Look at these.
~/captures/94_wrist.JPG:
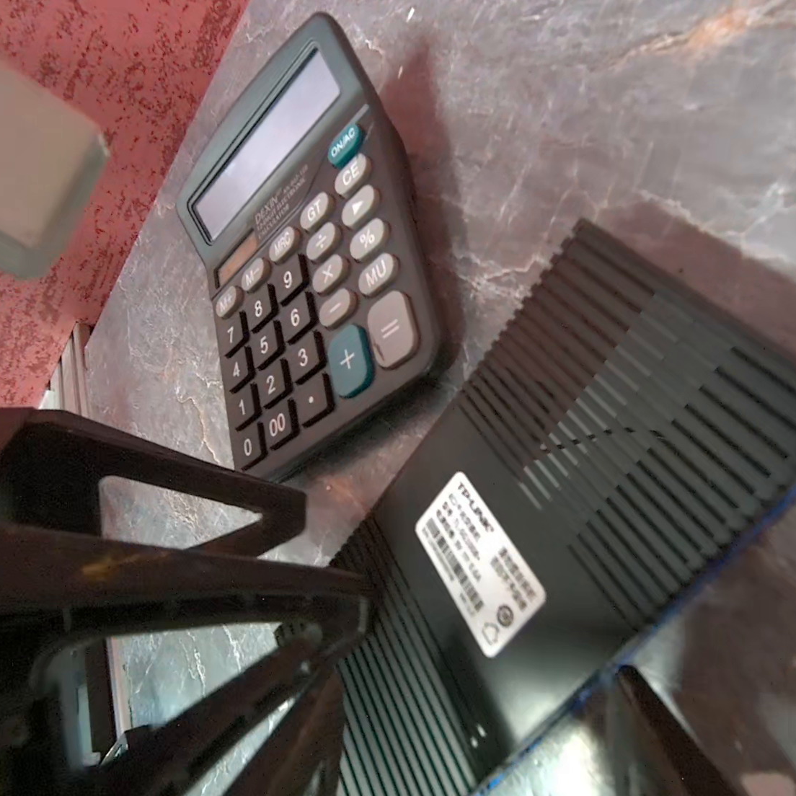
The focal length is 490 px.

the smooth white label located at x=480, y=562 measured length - 0.03 m
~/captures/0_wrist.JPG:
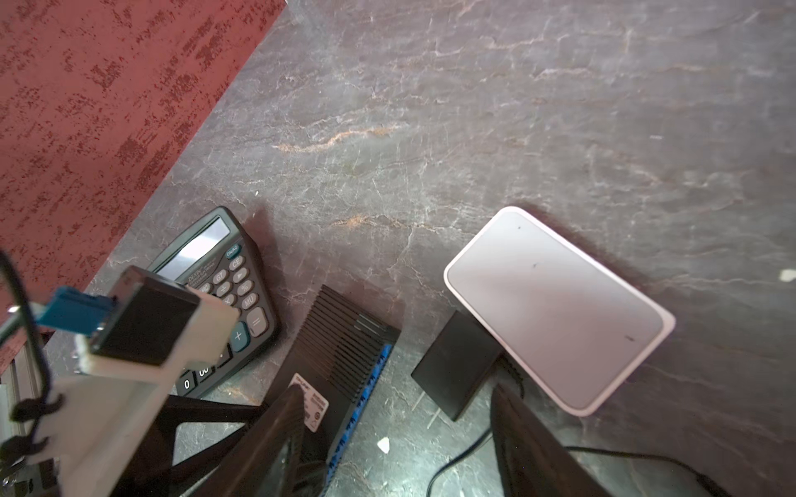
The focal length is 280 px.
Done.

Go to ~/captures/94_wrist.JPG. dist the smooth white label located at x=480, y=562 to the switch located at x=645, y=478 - 0.04 m
